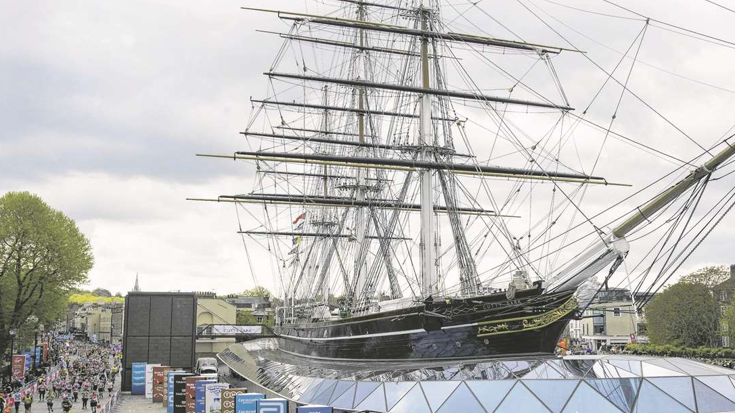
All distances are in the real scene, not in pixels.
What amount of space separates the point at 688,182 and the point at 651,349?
6113 centimetres

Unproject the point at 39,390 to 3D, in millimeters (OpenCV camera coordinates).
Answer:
(-22425, 12779, 47552)

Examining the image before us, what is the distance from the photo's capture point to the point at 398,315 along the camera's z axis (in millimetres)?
33013

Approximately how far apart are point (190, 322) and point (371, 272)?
16.2 meters

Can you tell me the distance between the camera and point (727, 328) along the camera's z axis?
232 feet

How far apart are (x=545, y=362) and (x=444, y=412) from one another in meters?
5.24

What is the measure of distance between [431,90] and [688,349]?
5129cm

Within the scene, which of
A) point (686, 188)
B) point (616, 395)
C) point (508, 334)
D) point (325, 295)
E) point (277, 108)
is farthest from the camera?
point (325, 295)

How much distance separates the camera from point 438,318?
1222 inches

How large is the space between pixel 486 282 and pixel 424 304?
322 centimetres

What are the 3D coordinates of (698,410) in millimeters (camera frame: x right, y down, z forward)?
(8697, 5354, 16422)

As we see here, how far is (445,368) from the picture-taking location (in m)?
23.5

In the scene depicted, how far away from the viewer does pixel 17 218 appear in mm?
59202

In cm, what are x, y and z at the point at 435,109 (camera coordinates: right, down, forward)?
(455, -628, 4338)

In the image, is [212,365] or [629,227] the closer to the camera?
[629,227]

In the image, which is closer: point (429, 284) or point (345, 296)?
point (429, 284)

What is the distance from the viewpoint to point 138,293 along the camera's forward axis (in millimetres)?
53720

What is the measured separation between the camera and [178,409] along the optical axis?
36.0m

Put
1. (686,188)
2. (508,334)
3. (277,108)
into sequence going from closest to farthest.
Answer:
(686,188) < (508,334) < (277,108)

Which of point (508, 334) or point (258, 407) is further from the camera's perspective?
point (508, 334)

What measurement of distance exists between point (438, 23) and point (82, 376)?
39013 millimetres

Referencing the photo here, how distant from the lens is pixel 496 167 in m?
38.1

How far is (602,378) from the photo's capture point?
18100 mm
